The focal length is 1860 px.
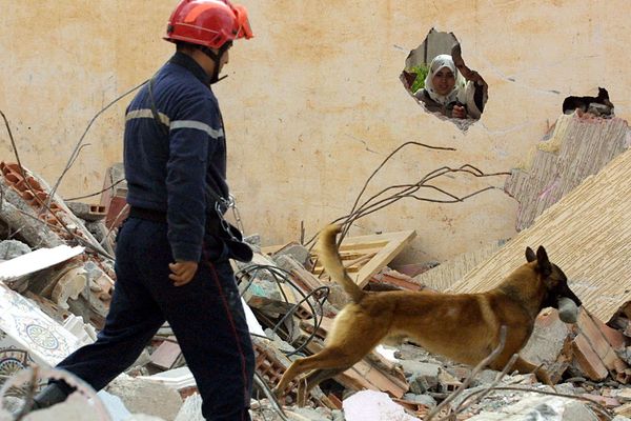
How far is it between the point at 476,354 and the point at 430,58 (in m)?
12.7

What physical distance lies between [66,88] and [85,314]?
756 cm

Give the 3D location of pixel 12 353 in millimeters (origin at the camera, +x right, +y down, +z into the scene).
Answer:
(-1391, 653, 8520)

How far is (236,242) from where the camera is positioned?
23.1 ft

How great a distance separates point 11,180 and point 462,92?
19.5ft

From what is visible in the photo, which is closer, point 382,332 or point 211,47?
point 211,47

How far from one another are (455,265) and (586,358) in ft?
13.7

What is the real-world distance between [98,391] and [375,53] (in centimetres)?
981

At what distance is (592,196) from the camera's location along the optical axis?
14.1 m

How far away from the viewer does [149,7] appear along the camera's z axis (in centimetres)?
1768

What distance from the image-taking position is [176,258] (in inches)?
255

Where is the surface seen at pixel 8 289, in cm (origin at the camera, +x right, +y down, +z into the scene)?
(-157, 41, 953)

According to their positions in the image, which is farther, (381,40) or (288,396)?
(381,40)

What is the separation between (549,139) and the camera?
16.1 meters

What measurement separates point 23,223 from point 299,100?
581 centimetres

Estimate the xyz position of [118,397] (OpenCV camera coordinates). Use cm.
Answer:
(-88, 83, 827)

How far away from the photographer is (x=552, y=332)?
40.6ft

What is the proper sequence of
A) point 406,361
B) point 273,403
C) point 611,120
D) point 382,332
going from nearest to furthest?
point 273,403, point 382,332, point 406,361, point 611,120

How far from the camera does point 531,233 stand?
14.4 metres

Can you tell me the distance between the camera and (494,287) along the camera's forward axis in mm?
12010

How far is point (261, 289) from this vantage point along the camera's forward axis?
12.3 metres

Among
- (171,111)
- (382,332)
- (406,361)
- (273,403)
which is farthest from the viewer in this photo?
(406,361)
